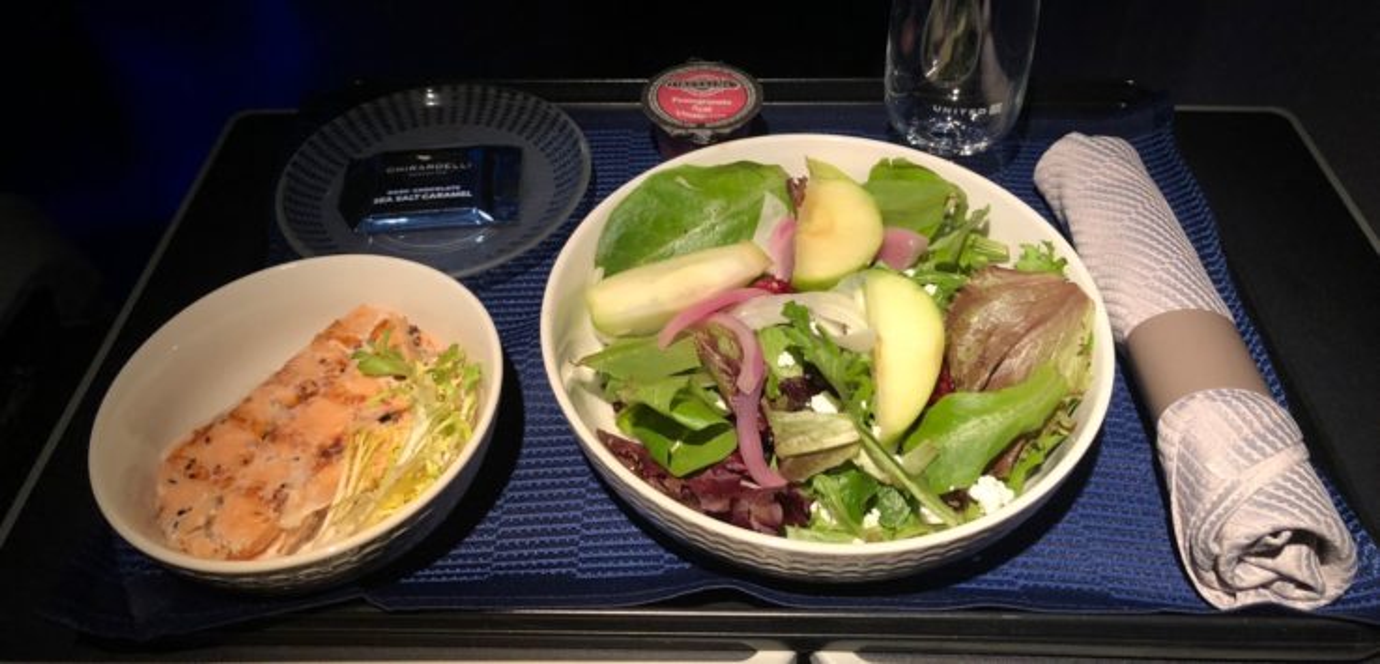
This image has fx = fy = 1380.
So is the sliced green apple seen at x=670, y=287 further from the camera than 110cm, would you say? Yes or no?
no

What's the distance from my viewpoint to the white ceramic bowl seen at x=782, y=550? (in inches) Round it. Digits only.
15

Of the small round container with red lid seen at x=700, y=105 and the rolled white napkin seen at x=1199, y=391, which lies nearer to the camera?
rolled white napkin

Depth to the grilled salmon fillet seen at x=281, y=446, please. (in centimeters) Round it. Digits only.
45

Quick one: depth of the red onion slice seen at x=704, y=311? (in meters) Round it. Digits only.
0.44

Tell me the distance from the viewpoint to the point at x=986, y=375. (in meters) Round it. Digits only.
0.43

